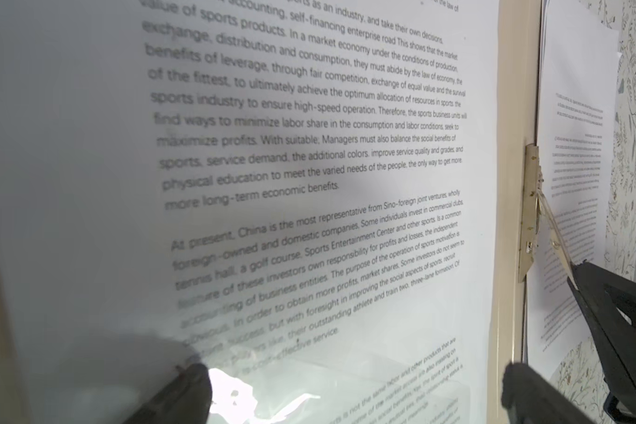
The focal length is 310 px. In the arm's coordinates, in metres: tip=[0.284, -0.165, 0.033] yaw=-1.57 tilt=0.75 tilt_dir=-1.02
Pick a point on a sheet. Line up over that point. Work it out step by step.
Sheet: at (230, 93)
Going straight down, the gripper lands at: (303, 336)
Error right in the image: about -0.024 m
Error up in the image: about 0.081 m
Image right, in the arm's axes = (cos(yaw), sin(yaw)) = (cos(-1.57), sin(-1.57)) = (0.001, -1.000)
Image up, in the arm's axes = (-sin(yaw), cos(yaw)) = (1.000, 0.001)
Move = error right * image right + error up * image up = -0.024 * (0.001, -1.000) + 0.081 * (1.000, 0.001) = (0.081, 0.024) m
Target = tip + move = (0.284, -0.165) + (0.081, 0.024) = (0.365, -0.141) m
Length of the move = sqrt(0.081^2 + 0.024^2) = 0.084 m
Already lined up (within 0.02 m)? 0.084 >= 0.02, so no
